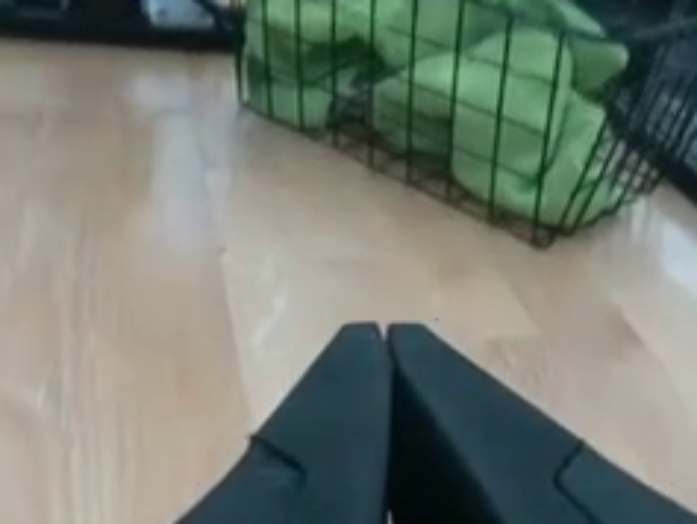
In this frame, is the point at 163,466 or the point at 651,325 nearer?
the point at 163,466

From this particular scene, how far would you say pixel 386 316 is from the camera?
425 millimetres

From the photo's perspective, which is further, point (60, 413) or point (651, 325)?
point (651, 325)

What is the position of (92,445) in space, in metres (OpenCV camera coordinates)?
(-0.088, 0.062, 0.326)

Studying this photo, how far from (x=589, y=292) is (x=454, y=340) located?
0.304 ft

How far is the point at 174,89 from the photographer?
0.629 meters

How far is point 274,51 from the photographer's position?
57.8 centimetres

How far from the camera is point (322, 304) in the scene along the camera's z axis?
0.424m

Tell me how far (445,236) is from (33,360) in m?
0.225

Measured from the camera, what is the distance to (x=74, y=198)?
18.72 inches

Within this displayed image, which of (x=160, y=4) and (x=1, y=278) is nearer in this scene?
(x=1, y=278)

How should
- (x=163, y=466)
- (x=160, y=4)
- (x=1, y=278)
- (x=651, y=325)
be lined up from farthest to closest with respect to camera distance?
(x=160, y=4) > (x=651, y=325) > (x=1, y=278) > (x=163, y=466)

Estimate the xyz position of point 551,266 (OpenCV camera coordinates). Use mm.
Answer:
(102, 1, 492)

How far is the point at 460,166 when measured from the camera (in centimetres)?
53.4

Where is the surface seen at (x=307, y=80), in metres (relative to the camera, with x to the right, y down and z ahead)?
(-0.026, -0.111, 0.577)

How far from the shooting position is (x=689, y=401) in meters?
0.407

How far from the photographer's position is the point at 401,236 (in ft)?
1.612

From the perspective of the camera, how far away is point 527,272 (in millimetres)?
482

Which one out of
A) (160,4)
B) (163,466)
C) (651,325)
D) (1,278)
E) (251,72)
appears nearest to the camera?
(163,466)

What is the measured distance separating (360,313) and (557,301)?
10.0cm

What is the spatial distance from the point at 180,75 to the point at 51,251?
26.0cm

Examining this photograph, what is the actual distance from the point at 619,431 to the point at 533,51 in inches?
9.56

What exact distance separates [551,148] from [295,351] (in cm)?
20.2
